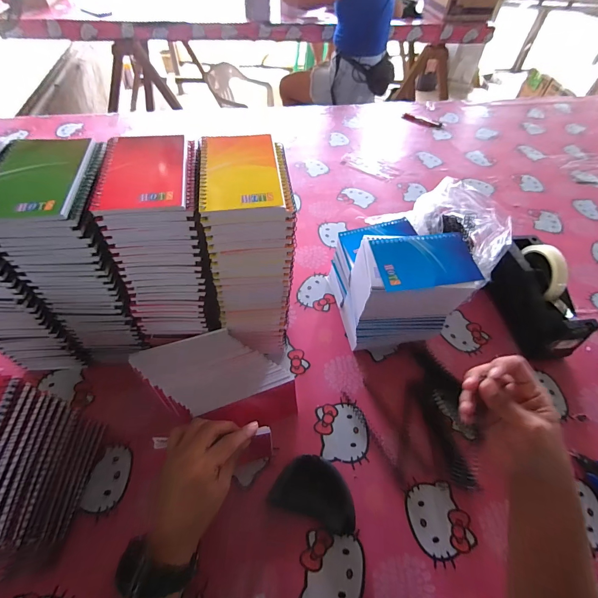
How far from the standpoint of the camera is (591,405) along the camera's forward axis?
1.623 ft

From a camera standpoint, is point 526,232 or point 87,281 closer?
point 87,281

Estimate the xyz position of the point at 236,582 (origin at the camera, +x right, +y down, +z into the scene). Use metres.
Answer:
(-0.070, 0.317, 0.364)

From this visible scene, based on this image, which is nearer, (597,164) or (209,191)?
(209,191)

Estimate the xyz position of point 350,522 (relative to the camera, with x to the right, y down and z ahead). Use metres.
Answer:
(0.060, 0.263, 0.382)

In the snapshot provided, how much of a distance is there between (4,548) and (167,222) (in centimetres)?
32.6

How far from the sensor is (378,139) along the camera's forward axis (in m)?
0.942

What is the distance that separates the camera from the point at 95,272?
35.0 cm

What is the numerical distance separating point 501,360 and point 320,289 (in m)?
0.336

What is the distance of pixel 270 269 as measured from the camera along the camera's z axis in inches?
14.92

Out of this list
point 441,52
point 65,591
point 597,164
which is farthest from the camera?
point 441,52

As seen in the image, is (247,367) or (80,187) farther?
(247,367)

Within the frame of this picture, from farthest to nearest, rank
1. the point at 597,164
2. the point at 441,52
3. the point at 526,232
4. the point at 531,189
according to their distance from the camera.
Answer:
the point at 441,52, the point at 597,164, the point at 531,189, the point at 526,232

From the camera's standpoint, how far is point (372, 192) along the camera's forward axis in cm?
79.6

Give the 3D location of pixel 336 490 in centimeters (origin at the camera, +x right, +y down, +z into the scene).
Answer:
(4.6, 23.3, 39.5)

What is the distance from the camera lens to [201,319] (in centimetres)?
43.3

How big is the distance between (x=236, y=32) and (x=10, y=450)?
194.0 centimetres

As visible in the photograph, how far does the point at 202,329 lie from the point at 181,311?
4.1cm

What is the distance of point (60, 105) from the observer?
1.826 meters

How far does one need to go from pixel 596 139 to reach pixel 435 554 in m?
1.232

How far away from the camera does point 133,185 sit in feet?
1.062

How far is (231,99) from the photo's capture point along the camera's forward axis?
2134 millimetres
